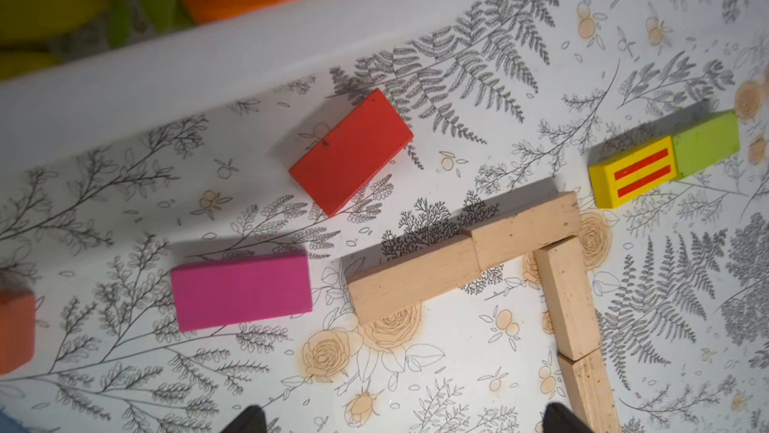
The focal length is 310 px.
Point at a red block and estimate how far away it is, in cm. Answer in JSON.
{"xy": [372, 134], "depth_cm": 15.8}
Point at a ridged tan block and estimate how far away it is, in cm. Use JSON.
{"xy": [425, 274], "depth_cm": 17.3}
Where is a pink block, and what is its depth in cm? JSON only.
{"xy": [233, 291], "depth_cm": 14.9}
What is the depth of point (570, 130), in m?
0.205
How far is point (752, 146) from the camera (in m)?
0.250
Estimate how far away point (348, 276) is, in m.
0.177
